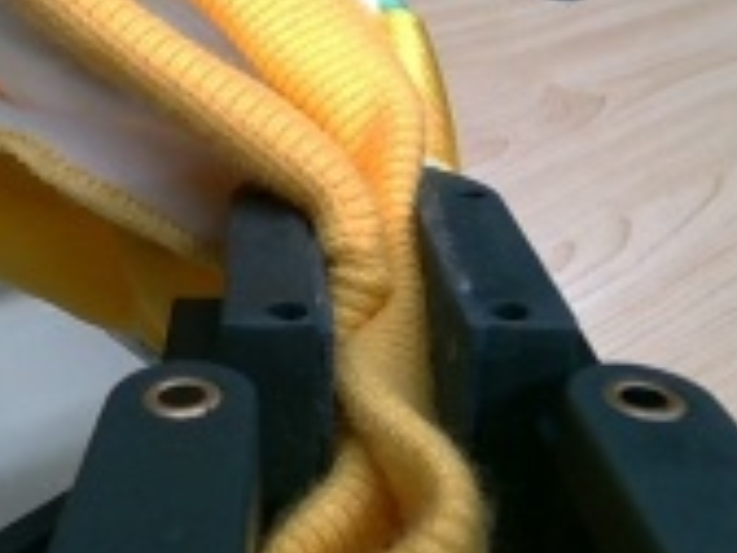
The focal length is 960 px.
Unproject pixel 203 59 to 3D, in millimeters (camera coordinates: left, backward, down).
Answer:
(18, -99, -23)

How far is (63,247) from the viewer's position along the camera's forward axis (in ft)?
0.437

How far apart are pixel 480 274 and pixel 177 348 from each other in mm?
28

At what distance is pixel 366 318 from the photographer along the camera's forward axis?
97 millimetres

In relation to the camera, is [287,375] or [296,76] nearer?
[287,375]

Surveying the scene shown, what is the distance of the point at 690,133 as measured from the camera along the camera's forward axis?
1.533 ft

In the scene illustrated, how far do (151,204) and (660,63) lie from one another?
431 millimetres

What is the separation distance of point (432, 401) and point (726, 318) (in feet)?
1.108

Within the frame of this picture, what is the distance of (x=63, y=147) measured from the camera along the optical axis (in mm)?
111

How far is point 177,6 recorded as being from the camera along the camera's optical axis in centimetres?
11.4

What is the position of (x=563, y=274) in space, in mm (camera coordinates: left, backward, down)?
(-76, -393, -2)

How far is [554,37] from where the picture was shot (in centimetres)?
48.6

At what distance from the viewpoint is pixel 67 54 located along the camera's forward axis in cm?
10.6

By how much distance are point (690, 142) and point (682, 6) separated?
0.110 meters

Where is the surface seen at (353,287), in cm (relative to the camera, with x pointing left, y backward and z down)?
(0.2, -9.7, 0.1)

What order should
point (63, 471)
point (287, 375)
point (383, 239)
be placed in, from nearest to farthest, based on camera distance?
point (287, 375) → point (383, 239) → point (63, 471)

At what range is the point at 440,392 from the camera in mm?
91

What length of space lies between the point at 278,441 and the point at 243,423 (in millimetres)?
12

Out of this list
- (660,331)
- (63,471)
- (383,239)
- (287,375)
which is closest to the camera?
(287,375)

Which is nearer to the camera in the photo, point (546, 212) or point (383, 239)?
point (383, 239)

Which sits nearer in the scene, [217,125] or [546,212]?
[217,125]

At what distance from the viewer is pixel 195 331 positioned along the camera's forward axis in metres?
0.086

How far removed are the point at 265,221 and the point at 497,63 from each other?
38.5cm
